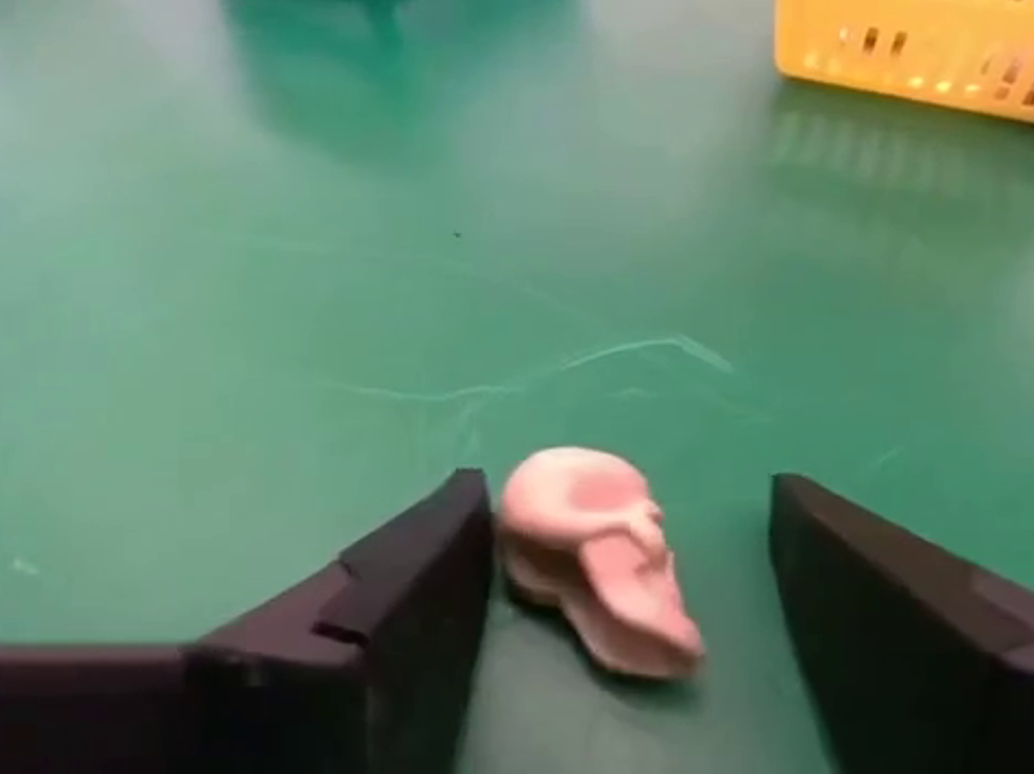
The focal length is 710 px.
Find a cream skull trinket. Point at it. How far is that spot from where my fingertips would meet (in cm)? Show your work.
Where the fingertips would meet: pixel (637, 505), depth ≈ 10.9 cm
Cream skull trinket: pixel (596, 559), depth ≈ 8.9 cm
Ahead = object depth − fingertip depth = 8.9 − 10.9 = -2.0 cm
Right of the fingertips ≈ -0.7 cm
Down from the fingertips ≈ 0.3 cm
Distance = √(ahead² + right² + down²) = √((-2.0)² + (-0.7)² + 0.3²) = 2.1 cm
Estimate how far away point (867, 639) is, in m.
0.076
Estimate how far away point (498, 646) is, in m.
0.095
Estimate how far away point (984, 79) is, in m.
0.167
